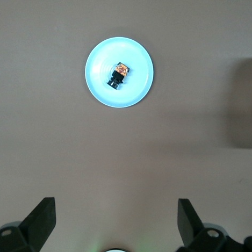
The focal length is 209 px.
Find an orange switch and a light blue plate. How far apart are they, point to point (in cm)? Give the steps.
Orange switch: at (118, 74), depth ≈ 55.6 cm
Light blue plate: at (141, 90), depth ≈ 58.6 cm
Difference across the image ≈ 6.9 cm
Depth difference = 58.6 − 55.6 = 3.0 cm
Distance = √(difference across the image² + depth difference²) = √(6.9² + 3.0²) = 7.5 cm
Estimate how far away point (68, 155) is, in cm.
63.6
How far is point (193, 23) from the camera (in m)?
0.552
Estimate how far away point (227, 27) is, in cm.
55.2
